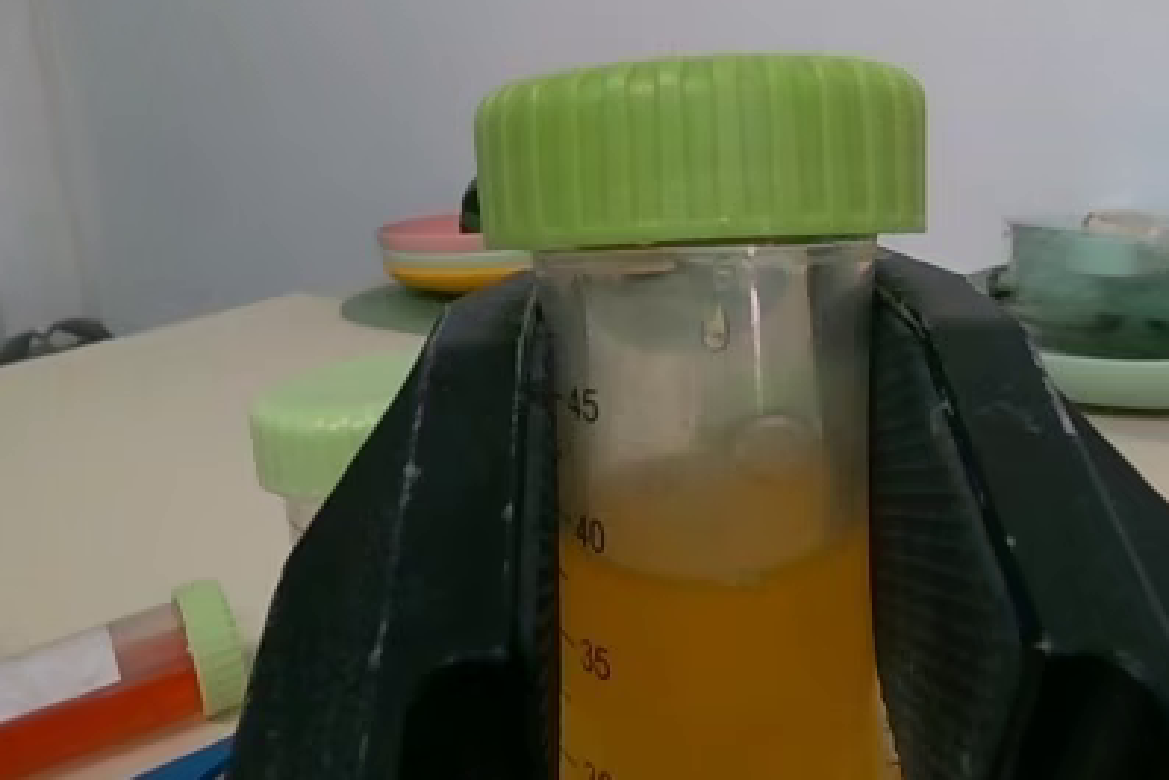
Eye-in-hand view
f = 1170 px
Q: Looking at the picture, what's the actual width of the green screw cap at <722, 145>?
A: 0.012 m
Q: How long would the green screw cap at <722, 145> be if I held it up to a ruler?
A) 0.033 m
B) 0.054 m
A: A) 0.033 m
Q: I want to know how far the green screw cap at <722, 145> is from the camera.
A) 0.077 m
B) 0.031 m
C) 0.049 m
A: A) 0.077 m
